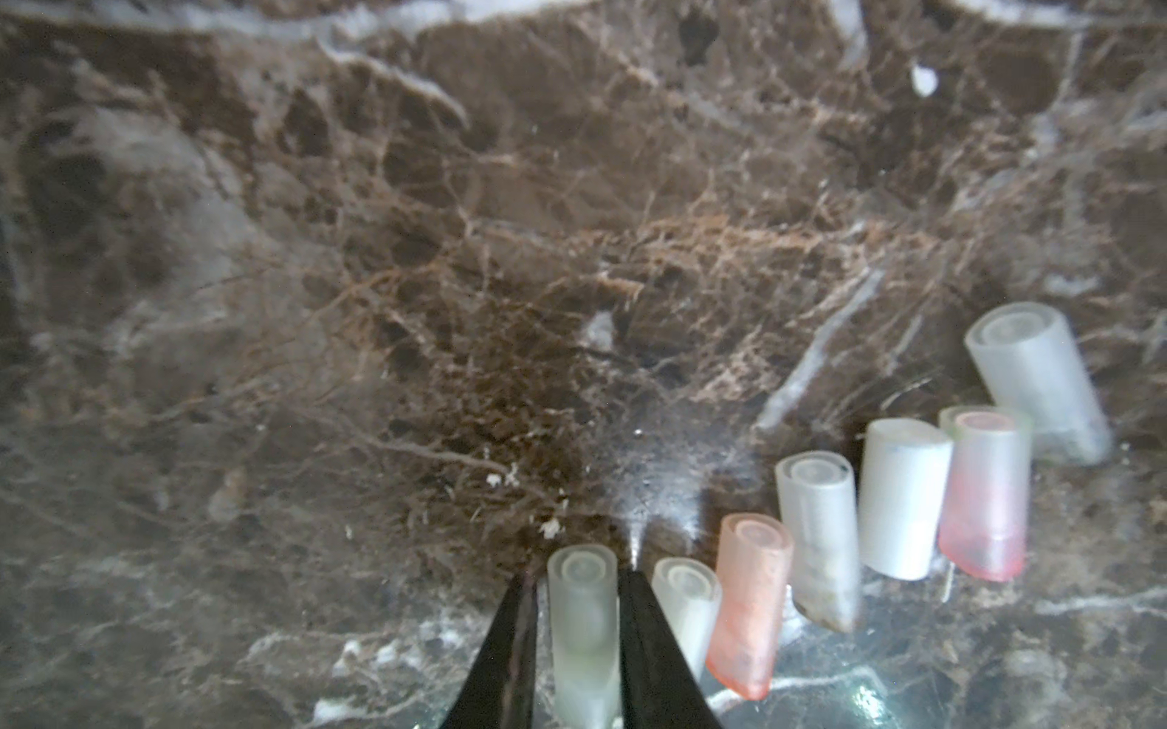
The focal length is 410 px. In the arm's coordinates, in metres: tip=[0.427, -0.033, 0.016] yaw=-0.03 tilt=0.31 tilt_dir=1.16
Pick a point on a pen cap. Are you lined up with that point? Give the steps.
Pen cap: pixel (585, 636)
Going straight down, the gripper lands at: (578, 595)
Offset right in the image ≈ 0.001 m
Offset up in the image ≈ -0.003 m
Image right, in the arm's axes = (cos(yaw), sin(yaw)) = (cos(-0.03), sin(-0.03)) = (1.000, -0.030)
Image up, in the arm's axes = (-sin(yaw), cos(yaw)) = (0.030, 1.000)
Move = offset right · image right + offset up · image up = 0.001 · (1.000, -0.030) + (-0.003) · (0.030, 1.000) = (0.001, -0.003) m
New position = tip + move = (0.427, -0.033) + (0.001, -0.003) = (0.428, -0.036) m
Length of the move = √(0.001² + (-0.003)²) = 0.003 m
Lined up (within 0.02 m)? 0.003 < 0.02, so yes
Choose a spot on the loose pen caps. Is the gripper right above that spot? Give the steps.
Loose pen caps: pixel (904, 505)
Going straight down, the gripper lands at: (578, 595)
Offset right in the image ≈ 0.071 m
Offset up in the image ≈ 0.022 m
Image right, in the arm's axes = (cos(yaw), sin(yaw)) = (cos(-0.03), sin(-0.03)) = (1.000, -0.030)
Image up, in the arm's axes = (-sin(yaw), cos(yaw)) = (0.030, 1.000)
Move = offset right · image right + offset up · image up = 0.071 · (1.000, -0.030) + 0.022 · (0.030, 1.000) = (0.072, 0.020) m
New position = tip + move = (0.427, -0.033) + (0.072, 0.020) = (0.499, -0.013) m
Length of the move = √(0.072² + 0.020²) = 0.075 m
Lined up (within 0.02 m)? 0.075 ≥ 0.02, so no
